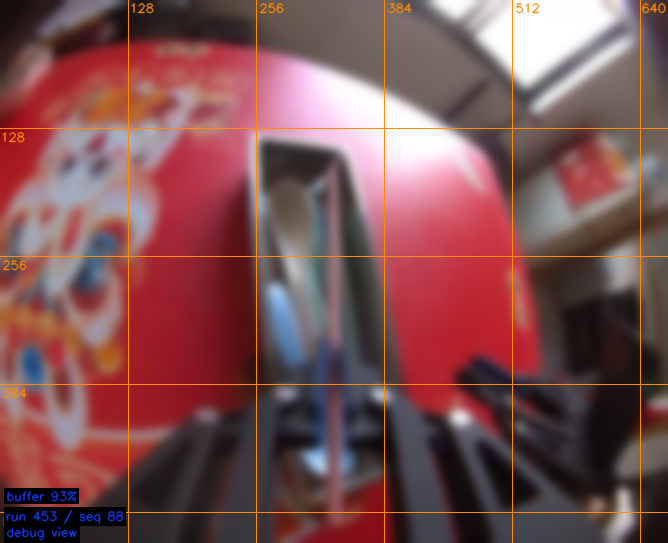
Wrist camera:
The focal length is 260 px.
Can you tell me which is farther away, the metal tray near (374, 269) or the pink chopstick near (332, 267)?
the metal tray
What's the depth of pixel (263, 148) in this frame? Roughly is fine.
199 millimeters
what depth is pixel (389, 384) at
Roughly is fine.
180 millimeters
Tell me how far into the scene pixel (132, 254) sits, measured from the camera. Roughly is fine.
154 millimeters
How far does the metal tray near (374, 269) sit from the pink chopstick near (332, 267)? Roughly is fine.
58 millimeters
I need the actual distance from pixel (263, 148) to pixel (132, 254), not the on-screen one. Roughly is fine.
141 millimeters
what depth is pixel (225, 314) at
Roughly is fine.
175 millimeters
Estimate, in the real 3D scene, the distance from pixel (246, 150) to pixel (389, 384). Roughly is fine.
252 millimeters
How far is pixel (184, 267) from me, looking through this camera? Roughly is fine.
172 millimeters
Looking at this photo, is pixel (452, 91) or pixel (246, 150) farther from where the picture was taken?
pixel (452, 91)
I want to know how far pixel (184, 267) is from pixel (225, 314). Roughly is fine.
48 millimeters
